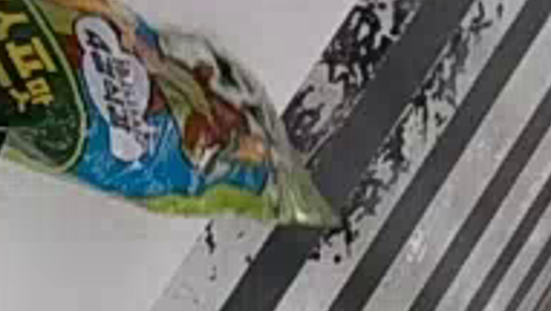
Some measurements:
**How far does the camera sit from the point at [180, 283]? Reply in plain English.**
The point at [180, 283] is at a depth of 1.871 m.

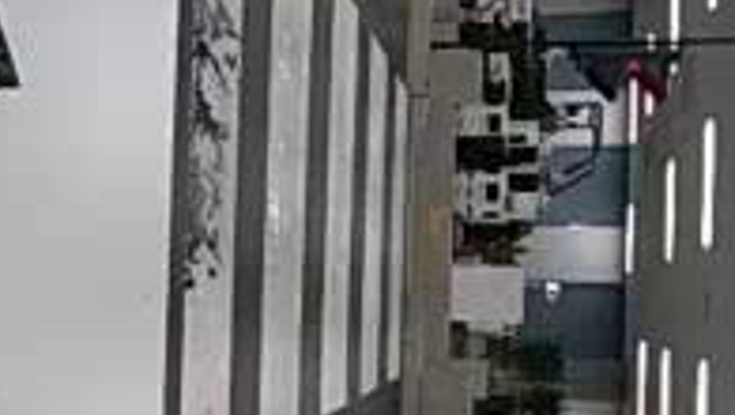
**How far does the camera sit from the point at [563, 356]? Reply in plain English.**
The point at [563, 356] is at a depth of 12.504 m.

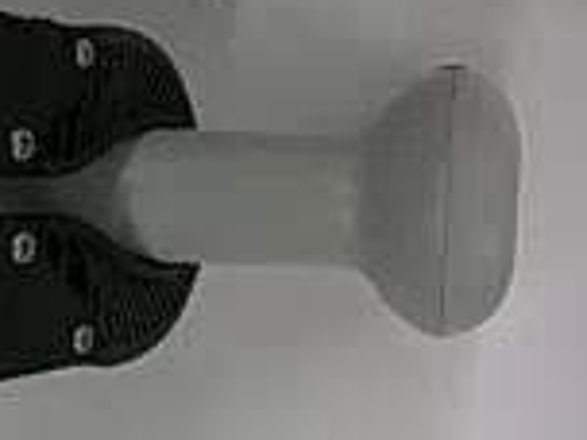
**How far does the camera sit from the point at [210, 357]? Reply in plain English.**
The point at [210, 357] is at a depth of 0.255 m.

